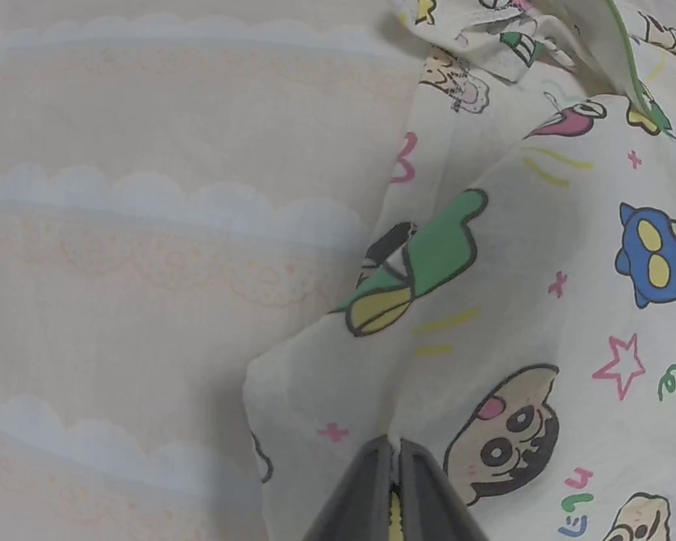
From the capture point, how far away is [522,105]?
0.371ft

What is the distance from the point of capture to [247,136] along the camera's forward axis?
10.6 centimetres

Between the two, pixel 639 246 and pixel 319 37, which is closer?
pixel 639 246

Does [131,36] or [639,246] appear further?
[131,36]

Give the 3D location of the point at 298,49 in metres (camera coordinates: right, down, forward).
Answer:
(-0.018, -0.084, 0.116)

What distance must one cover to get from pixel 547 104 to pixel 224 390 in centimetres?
15.8

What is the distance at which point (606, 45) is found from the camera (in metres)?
0.094

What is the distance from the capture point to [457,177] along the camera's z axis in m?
0.104

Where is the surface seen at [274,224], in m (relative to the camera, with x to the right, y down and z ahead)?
(-0.019, -0.013, 0.100)

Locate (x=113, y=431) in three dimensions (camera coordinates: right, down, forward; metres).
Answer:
(-0.067, 0.046, 0.084)

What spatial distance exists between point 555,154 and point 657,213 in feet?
0.188

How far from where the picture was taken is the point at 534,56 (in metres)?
0.109

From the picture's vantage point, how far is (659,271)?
0.296ft

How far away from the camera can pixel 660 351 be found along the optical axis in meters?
0.087

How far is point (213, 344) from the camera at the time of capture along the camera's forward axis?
9.1 cm

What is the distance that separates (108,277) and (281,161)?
0.065 metres

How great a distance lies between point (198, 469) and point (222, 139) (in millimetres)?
100

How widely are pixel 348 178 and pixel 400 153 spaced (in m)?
0.020

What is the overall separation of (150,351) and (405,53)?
0.449 ft

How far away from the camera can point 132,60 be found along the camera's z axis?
113 millimetres
